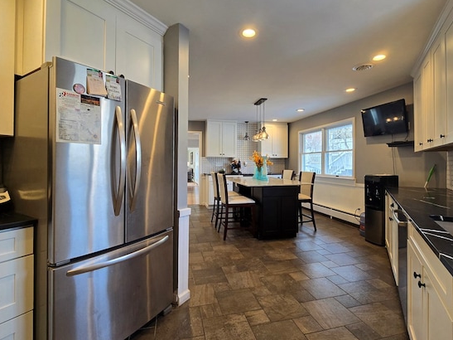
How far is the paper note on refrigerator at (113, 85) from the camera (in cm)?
143.0
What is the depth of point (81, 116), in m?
1.280
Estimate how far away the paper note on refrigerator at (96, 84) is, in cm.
134.9
